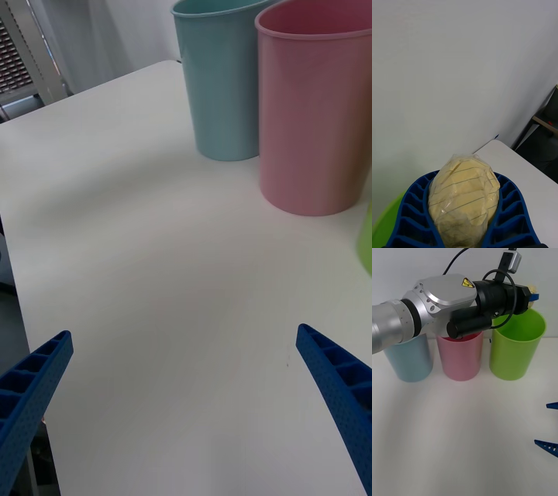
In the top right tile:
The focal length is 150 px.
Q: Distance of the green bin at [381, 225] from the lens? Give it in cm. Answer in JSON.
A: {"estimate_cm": 15.8}
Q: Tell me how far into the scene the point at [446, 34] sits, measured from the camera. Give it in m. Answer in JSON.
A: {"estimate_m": 0.202}
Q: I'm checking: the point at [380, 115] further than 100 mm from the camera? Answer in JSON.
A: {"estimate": true}
